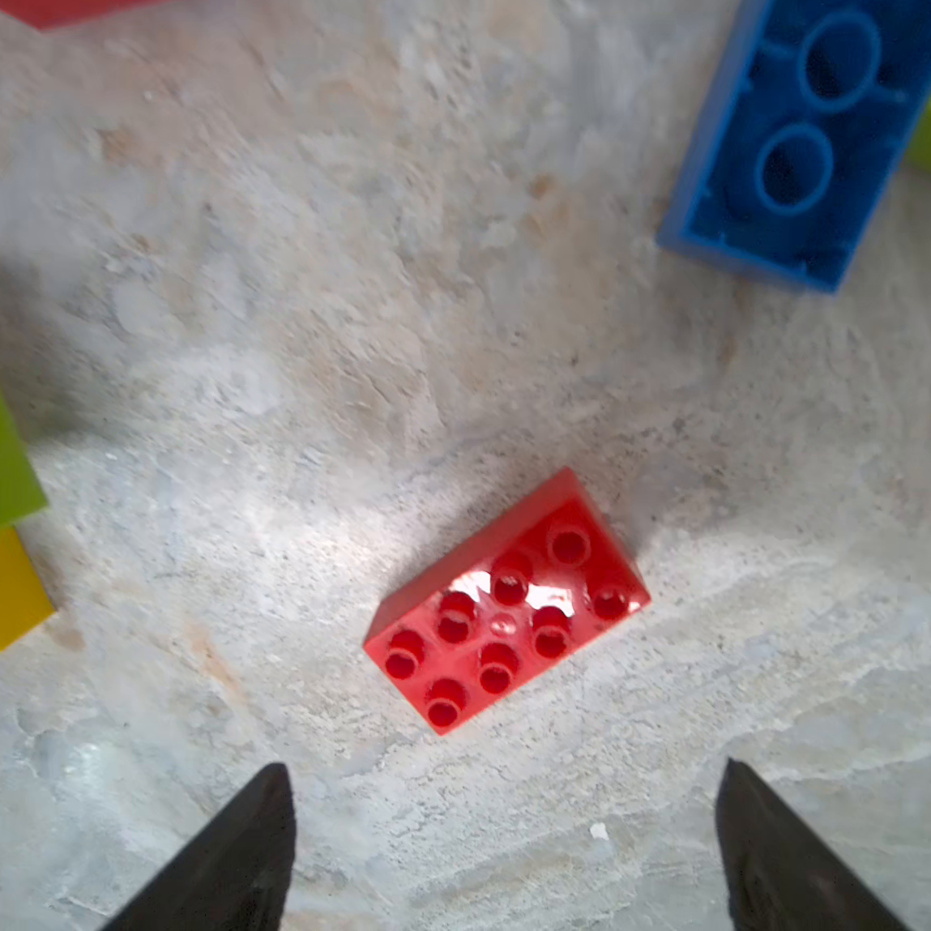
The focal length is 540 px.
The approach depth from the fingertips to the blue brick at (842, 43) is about 2.1 in.
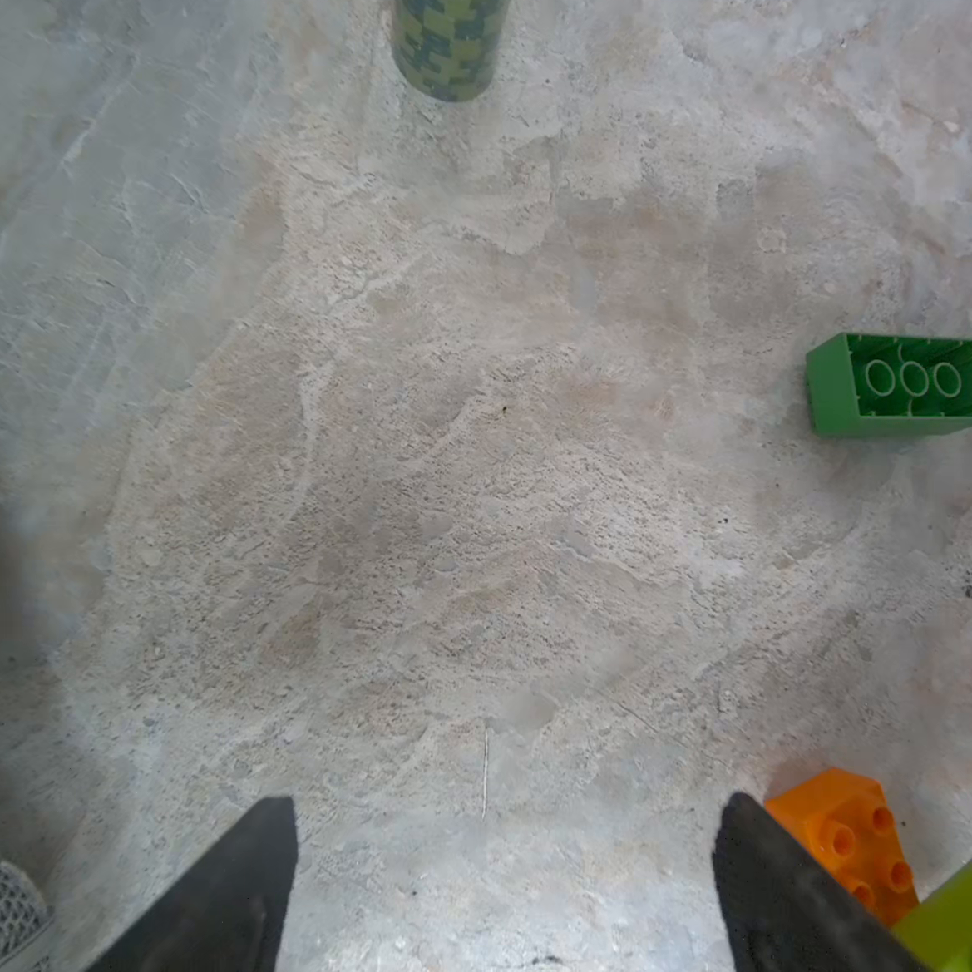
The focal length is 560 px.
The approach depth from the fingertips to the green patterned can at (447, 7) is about 6.2 in.
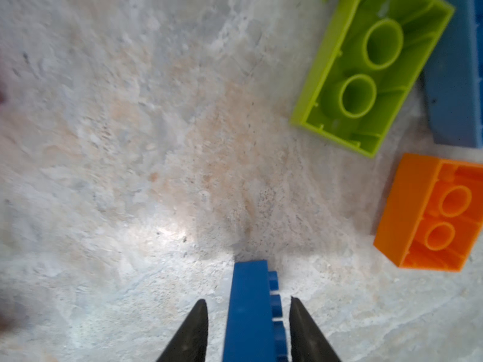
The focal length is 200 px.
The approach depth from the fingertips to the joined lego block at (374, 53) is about 1.0 in.
